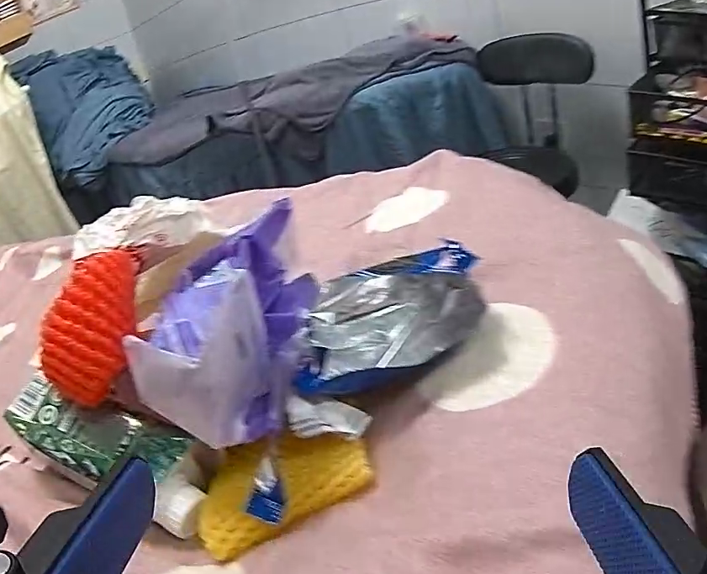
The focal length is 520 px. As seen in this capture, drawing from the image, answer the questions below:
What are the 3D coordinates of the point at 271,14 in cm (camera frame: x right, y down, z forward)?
(-32.1, -107.2, 181.8)

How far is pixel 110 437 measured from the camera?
0.24 meters

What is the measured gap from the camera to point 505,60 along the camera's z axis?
117.2 centimetres

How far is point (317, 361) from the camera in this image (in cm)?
23.8

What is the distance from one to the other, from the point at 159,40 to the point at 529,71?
2190 mm

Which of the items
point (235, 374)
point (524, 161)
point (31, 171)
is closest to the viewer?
point (235, 374)

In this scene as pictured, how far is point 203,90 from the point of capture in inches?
90.90

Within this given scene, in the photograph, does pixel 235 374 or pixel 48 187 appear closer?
pixel 235 374

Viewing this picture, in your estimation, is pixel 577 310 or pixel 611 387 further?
pixel 577 310

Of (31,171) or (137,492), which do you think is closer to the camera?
(137,492)

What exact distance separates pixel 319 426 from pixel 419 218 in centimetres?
18.8

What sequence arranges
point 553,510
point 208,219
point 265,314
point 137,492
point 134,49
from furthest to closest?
point 134,49 → point 208,219 → point 265,314 → point 553,510 → point 137,492

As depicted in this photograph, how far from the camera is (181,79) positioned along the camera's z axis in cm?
254.4

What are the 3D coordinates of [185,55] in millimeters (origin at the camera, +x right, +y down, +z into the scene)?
(-866, -1206, 2388)

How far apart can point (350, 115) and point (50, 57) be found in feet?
7.16

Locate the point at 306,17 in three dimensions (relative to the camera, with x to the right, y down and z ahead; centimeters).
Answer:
(-17.4, -99.0, 171.0)

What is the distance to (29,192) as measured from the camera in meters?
1.42

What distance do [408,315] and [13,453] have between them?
0.943 ft

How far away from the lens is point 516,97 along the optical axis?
1.25 metres

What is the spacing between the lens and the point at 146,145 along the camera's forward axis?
4.993 feet

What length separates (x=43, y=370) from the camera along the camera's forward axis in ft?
0.78

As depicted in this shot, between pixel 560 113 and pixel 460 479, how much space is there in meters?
1.30

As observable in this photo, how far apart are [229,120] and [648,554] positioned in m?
1.11
